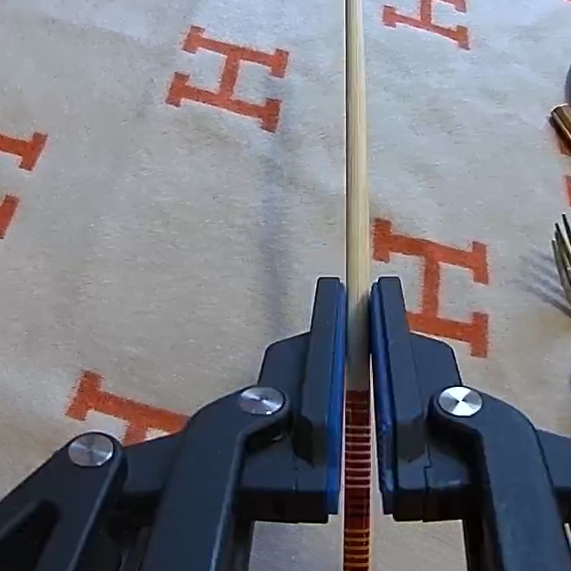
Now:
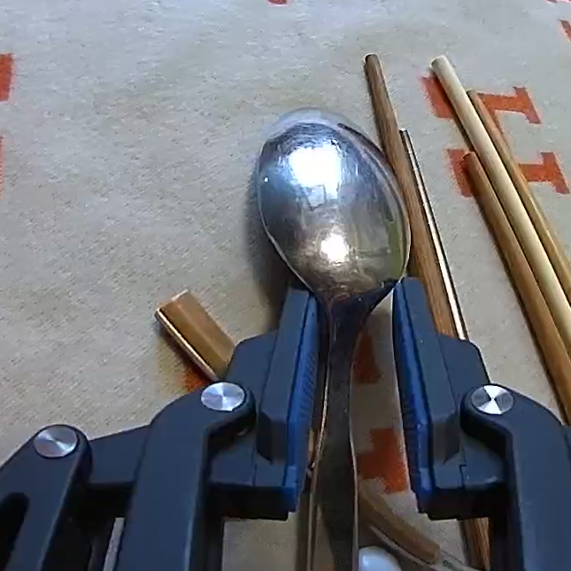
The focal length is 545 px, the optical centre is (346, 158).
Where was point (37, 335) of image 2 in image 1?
[494, 108]
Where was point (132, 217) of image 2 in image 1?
[533, 77]
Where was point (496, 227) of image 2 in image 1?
out of view
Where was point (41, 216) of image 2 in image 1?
[492, 64]
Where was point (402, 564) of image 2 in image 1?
out of view
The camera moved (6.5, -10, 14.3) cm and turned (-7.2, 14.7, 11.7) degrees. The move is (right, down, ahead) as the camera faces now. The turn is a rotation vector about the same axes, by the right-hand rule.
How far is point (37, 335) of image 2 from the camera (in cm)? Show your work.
Same point in image 1: (494, 108)
Lens distortion: too large to triangulate
Estimated depth ~ 10.2 cm
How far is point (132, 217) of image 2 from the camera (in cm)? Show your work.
Same point in image 1: (533, 77)
Lens distortion: too large to triangulate
Estimated depth ~ 12.4 cm
